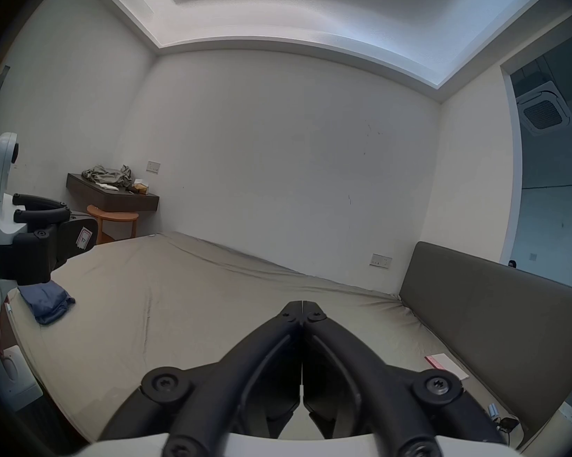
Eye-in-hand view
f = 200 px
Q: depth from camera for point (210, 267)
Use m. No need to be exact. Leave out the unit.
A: 1.1
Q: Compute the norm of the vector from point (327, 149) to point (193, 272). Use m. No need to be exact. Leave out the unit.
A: 1.3
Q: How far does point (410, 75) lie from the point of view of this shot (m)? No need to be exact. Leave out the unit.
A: 1.1
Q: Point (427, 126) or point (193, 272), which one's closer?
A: point (193, 272)
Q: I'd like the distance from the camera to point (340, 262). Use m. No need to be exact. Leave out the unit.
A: 1.5
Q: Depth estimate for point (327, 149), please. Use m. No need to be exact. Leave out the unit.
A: 1.4
